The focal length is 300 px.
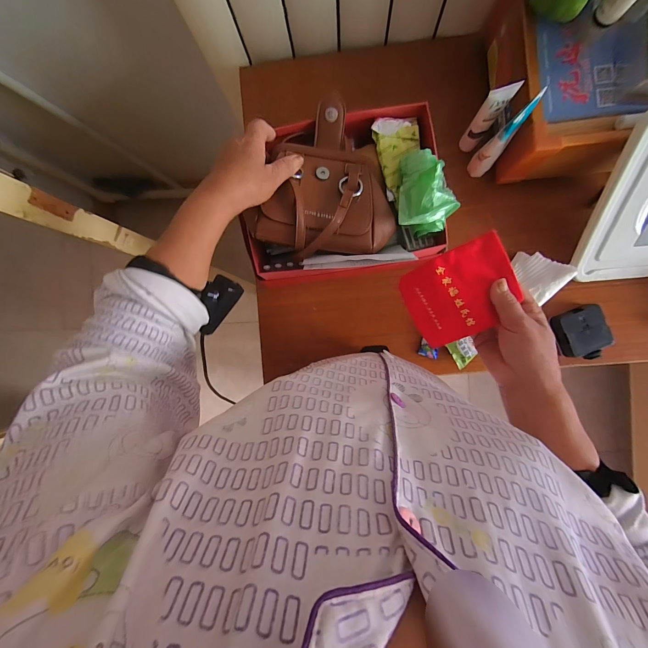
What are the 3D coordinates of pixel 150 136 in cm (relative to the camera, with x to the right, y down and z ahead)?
(-58.1, -62.6, 100.0)

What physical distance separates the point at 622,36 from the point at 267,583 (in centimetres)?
71.7

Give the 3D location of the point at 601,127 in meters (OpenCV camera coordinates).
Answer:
(0.382, -0.270, 0.412)

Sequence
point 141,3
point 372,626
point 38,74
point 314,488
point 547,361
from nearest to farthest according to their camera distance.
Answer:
point 372,626, point 314,488, point 547,361, point 141,3, point 38,74

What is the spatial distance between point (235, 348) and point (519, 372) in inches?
43.57

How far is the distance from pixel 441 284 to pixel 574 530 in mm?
236

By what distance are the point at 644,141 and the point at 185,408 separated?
0.648m

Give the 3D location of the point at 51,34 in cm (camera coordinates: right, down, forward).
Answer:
(-64.2, -68.3, 70.5)

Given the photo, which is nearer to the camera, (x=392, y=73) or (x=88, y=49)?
(x=392, y=73)

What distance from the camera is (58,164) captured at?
102.4 centimetres

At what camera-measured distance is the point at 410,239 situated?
446 mm

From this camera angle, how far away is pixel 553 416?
0.302m

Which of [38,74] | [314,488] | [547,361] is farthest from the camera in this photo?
[38,74]

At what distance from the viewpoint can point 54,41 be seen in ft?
2.354

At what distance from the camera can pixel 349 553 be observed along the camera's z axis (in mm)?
148

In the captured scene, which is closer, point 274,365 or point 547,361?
point 547,361

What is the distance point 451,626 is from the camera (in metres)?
0.122

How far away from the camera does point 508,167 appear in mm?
470

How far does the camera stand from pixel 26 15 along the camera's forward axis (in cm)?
66.7

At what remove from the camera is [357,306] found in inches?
21.04

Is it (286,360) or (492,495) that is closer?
(492,495)

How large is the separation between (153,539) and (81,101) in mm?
1189

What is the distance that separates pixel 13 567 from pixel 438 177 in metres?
0.483
